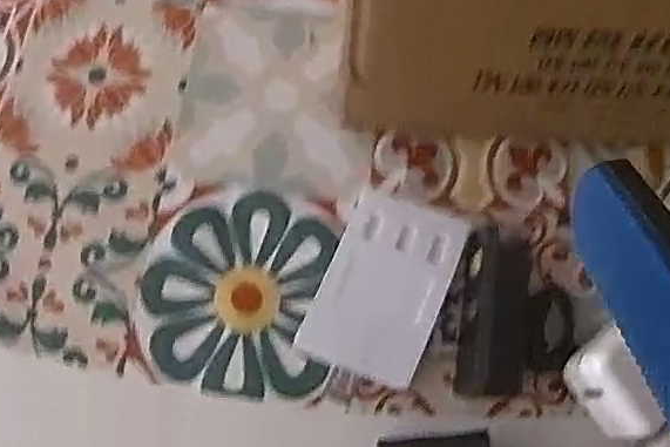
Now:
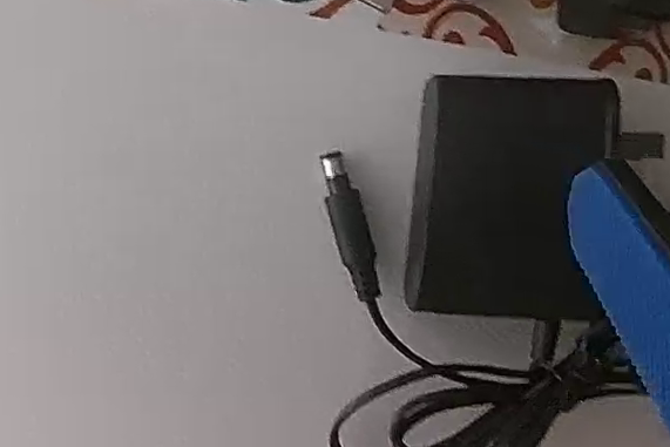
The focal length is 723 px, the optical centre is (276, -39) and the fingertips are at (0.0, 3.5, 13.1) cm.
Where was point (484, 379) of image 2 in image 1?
out of view
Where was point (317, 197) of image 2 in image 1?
out of view
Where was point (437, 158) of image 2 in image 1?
out of view
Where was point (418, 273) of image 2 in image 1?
out of view
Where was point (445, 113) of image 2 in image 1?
out of view
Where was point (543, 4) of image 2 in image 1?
[452, 382]
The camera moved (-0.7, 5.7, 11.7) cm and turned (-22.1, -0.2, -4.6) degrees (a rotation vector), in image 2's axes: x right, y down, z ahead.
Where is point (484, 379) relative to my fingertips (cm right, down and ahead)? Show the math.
Match in image 1: out of view, so can't triangulate
Depth by eye ≈ 13.5 cm
Right of the camera ≈ 4.6 cm
Down from the camera ≈ 9.2 cm
From the fingertips = (right, down, depth) - fingertips = (4.6, 9.2, 13.5) - (0.0, 3.5, 13.1) = (4.6, 5.7, 0.4) cm
Would closing now pinch that exact spot? no
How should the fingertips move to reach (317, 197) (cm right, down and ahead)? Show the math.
Match in image 1: out of view, so can't triangulate
Depth by eye ≈ 16.4 cm
Right of the camera ≈ 1.0 cm
Down from the camera ≈ 5.6 cm
From the fingertips = (right, down, depth) - fingertips = (1.0, 5.6, 16.4) - (0.0, 3.5, 13.1) = (1.0, 2.1, 3.3) cm
Would closing now pinch that exact spot? no
